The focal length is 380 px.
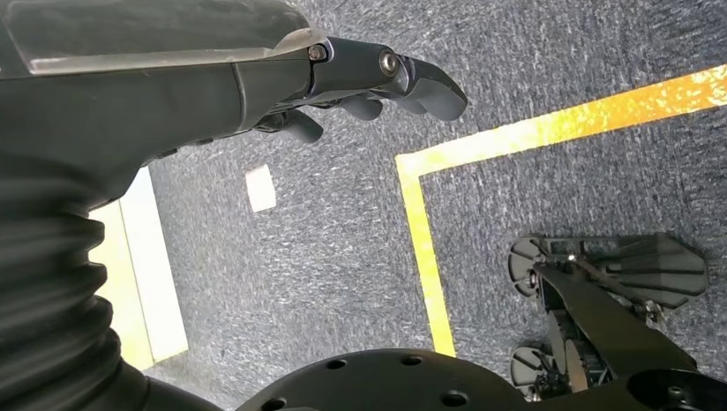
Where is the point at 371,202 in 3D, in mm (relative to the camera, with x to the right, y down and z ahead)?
(16, -6, 735)

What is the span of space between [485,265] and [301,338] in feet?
1.525

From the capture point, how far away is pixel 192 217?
1079mm

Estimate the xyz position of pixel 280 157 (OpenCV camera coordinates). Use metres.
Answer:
(-0.190, -0.109, 0.866)

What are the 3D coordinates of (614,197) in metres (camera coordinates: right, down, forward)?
(0.344, -0.011, 0.518)

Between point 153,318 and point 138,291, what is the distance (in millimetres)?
91

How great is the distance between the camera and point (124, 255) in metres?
1.067

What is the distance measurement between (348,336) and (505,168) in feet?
1.509

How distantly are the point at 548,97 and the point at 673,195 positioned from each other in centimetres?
20.8

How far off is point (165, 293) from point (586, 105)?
1142mm

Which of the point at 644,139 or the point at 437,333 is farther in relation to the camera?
the point at 437,333

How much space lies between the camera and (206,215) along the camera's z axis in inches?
41.03

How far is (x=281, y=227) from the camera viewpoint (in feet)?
2.894

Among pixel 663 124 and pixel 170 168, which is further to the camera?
pixel 170 168

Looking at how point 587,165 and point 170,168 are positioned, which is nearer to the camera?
point 587,165

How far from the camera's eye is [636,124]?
1.633ft

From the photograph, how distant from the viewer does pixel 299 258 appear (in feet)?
2.802

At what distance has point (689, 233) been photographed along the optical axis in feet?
1.560

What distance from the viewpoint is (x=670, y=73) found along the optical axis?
0.480 metres

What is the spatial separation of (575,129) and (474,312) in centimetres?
33.2

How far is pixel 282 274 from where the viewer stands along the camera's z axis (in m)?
0.887

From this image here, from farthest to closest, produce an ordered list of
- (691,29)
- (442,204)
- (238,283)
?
1. (238,283)
2. (442,204)
3. (691,29)

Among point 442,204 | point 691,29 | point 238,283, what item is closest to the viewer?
point 691,29
